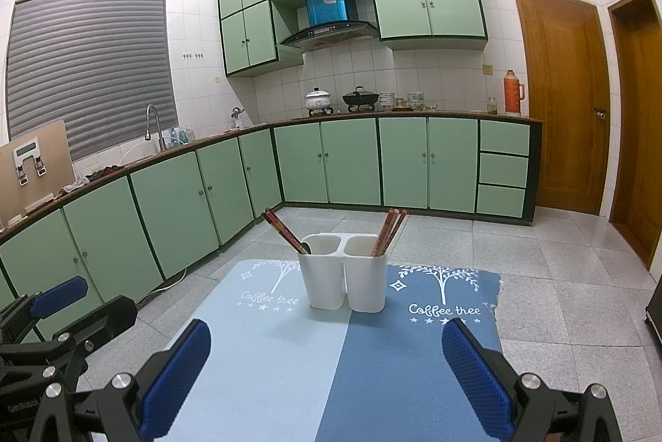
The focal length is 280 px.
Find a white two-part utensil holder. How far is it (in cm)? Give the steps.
Pixel: (339, 265)
Endpoints: (301, 271), (385, 273)
Apparent size = sqrt((385 - 301)^2 + (273 - 271)^2) = 84 px
Actual size: about 14.3 cm
Depth = focal length * actual size / apparent size = 280 * 14.3 / 84 = 47.7 cm
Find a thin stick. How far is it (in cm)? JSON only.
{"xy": [388, 218], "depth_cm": 36.6}
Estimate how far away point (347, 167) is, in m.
2.17
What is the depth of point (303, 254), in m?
0.46
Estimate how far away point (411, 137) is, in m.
1.84
